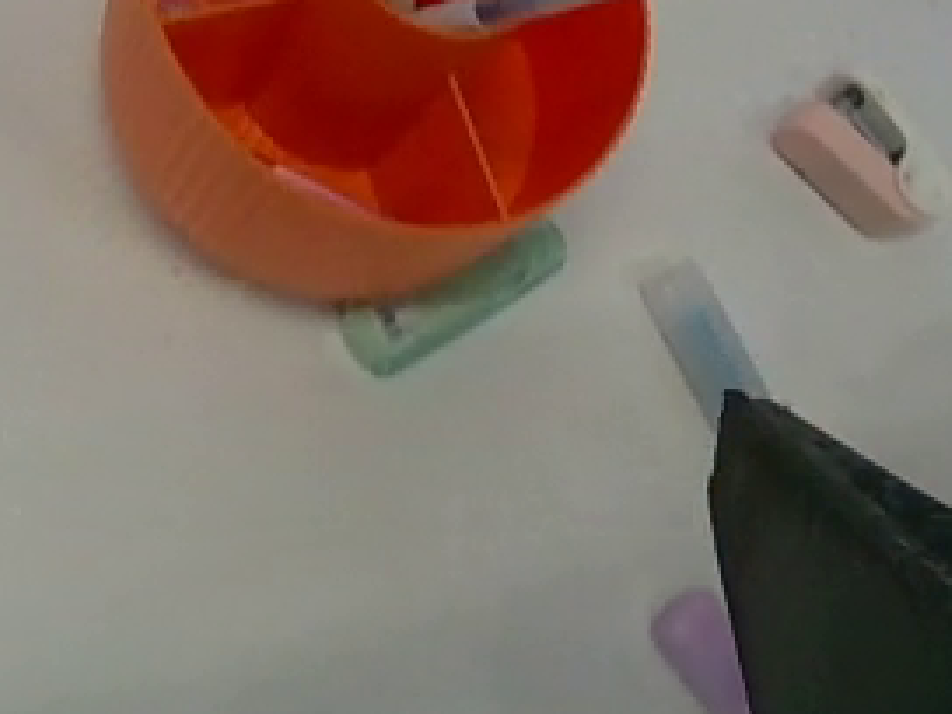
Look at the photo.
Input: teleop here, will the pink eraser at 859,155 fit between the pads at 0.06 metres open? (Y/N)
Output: Y.
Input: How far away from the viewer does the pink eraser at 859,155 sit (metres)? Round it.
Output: About 0.51 metres.
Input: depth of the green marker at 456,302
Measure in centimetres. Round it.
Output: About 44 centimetres.
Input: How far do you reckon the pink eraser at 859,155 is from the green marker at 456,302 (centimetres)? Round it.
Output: About 17 centimetres.
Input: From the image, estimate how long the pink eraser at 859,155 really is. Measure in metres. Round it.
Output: About 0.07 metres.
